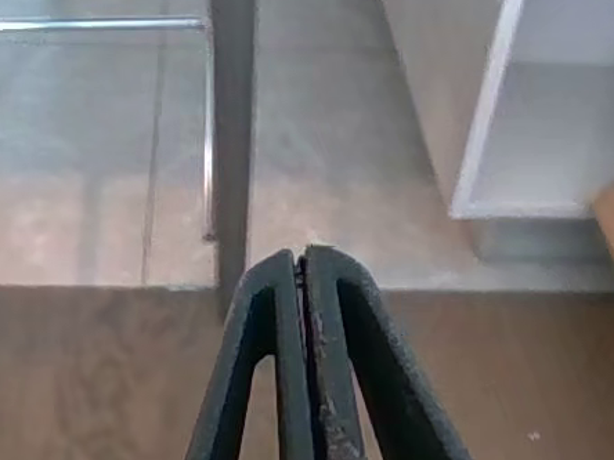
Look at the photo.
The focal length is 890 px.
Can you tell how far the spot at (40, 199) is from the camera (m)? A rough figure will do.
It's roughly 1.16 m from the lens.

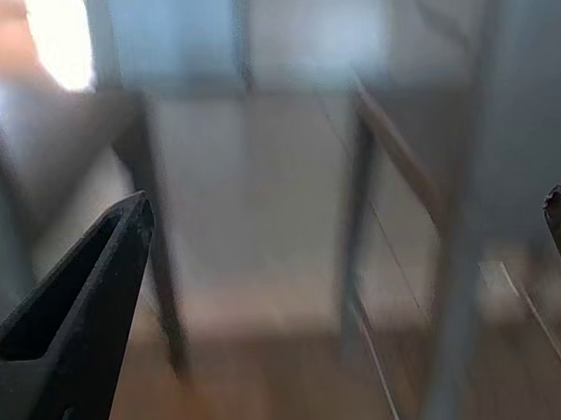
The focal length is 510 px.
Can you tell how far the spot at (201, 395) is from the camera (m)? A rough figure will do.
It's roughly 0.93 m from the lens.

